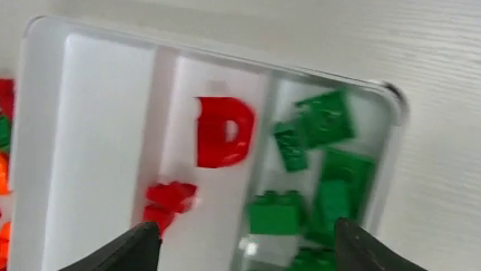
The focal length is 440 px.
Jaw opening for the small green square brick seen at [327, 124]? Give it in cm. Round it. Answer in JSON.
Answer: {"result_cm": 3}
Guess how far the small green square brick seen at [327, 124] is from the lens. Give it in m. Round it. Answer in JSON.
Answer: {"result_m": 0.27}
